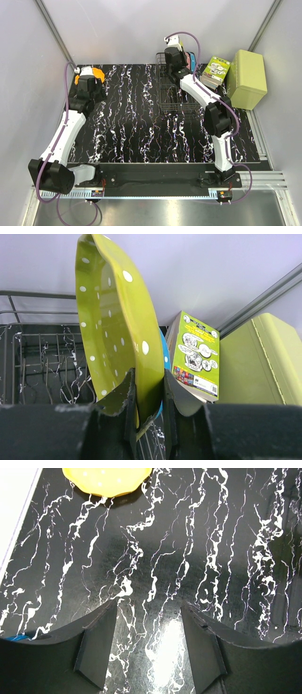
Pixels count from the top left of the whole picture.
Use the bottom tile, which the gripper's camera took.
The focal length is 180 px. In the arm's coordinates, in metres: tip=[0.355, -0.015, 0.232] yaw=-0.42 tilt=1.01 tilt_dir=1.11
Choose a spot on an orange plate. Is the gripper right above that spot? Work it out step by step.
Orange plate: at (106, 477)
Spot straight below the gripper: (141, 607)
Error right in the picture ~ -0.080 m
Error up in the picture ~ 0.269 m
Picture right, in the arm's axes = (cos(yaw), sin(yaw)) = (cos(-0.42), sin(-0.42)) = (0.913, -0.408)
Picture up, in the arm's axes = (-sin(yaw), cos(yaw)) = (0.408, 0.913)
Move = error right * picture right + error up * picture up = -0.080 * (0.913, -0.408) + 0.269 * (0.408, 0.913) = (0.037, 0.278) m
Target = tip + move = (0.355, -0.015) + (0.037, 0.278) = (0.392, 0.263) m
Distance to move = sqrt(0.037**2 + 0.278**2) = 0.280 m
Lined up (within 0.02 m)? 0.280 >= 0.02, so no
